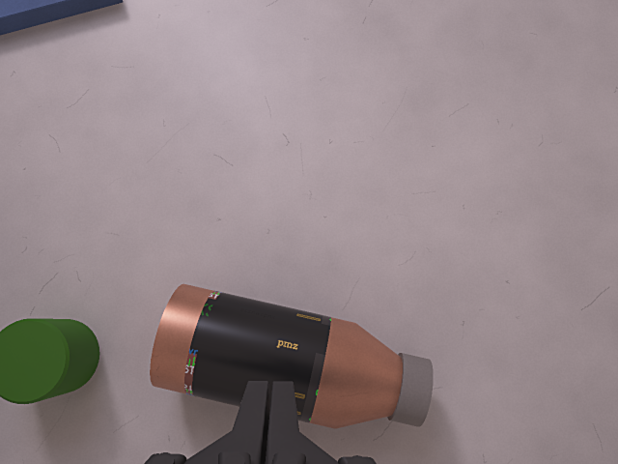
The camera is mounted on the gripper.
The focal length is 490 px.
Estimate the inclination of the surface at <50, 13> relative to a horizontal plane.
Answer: 90°
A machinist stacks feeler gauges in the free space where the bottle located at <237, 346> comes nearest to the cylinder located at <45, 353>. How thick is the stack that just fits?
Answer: 3.7 cm
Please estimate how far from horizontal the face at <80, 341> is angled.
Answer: 90°
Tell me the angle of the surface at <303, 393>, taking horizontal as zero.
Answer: 24°
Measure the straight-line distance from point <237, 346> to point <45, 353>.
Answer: 8.6 cm
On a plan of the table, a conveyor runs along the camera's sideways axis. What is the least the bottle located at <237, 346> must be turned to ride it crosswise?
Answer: 80°
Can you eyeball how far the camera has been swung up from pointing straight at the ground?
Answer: 11°
